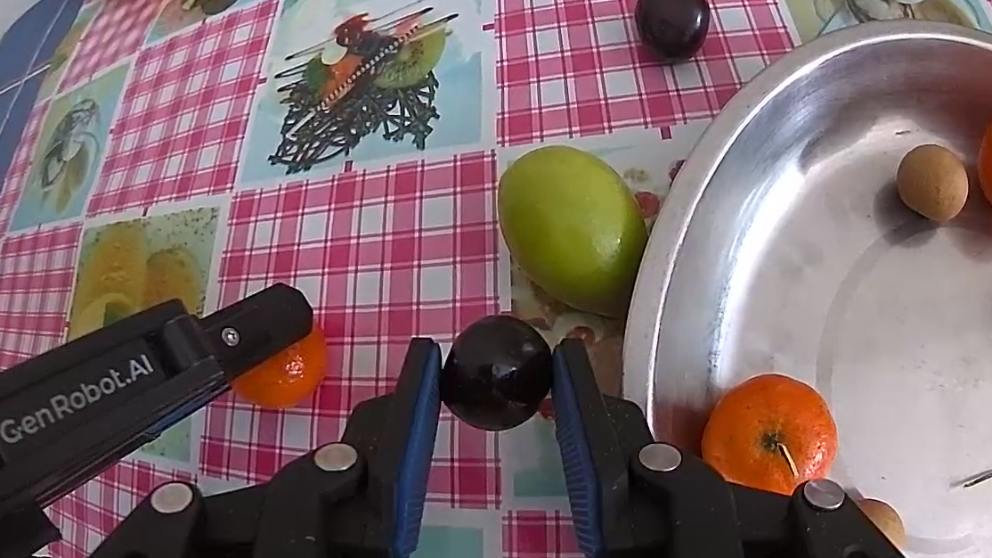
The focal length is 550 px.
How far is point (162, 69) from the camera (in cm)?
28.8
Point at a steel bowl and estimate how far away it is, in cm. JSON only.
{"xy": [703, 188], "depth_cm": 13.9}
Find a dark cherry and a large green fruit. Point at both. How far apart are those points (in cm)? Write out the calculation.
Dark cherry: pixel (496, 373), depth ≈ 11.2 cm
Large green fruit: pixel (572, 228), depth ≈ 14.5 cm
Gap across the image ≈ 3.6 cm
Depth gap = 14.5 − 11.2 = 3.3 cm
Straight-line distance = √(gap across the image² + depth gap²) = √(3.6² + 3.3²) = 4.9 cm
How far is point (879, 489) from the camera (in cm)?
11.7
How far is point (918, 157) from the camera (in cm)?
13.7
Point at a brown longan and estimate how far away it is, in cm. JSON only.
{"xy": [932, 181], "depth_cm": 13.1}
